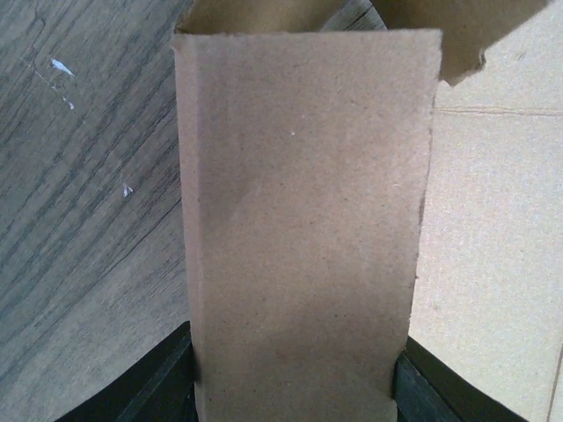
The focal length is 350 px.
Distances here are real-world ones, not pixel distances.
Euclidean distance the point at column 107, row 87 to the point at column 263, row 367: 14.9 cm
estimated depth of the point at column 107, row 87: 15.9 cm
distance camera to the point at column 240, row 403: 7.3 cm
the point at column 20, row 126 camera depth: 16.7 cm
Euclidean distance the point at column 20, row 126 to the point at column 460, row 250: 21.9 cm
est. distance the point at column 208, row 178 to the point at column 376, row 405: 5.8 cm
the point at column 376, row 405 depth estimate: 7.1 cm
